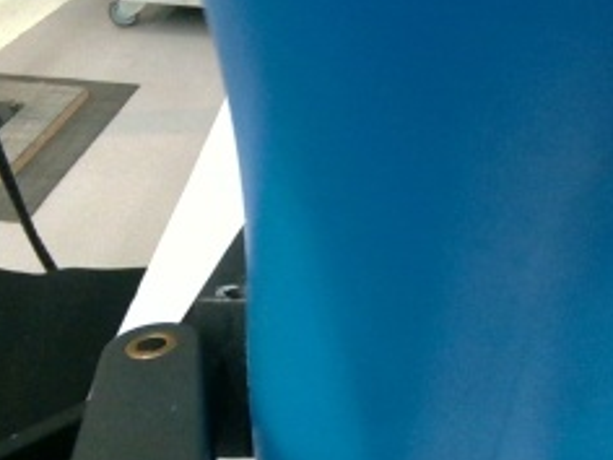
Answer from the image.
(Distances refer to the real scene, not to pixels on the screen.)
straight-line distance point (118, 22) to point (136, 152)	3 feet
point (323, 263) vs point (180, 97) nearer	point (323, 263)
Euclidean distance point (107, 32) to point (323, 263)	7 feet
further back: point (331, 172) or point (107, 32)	point (107, 32)
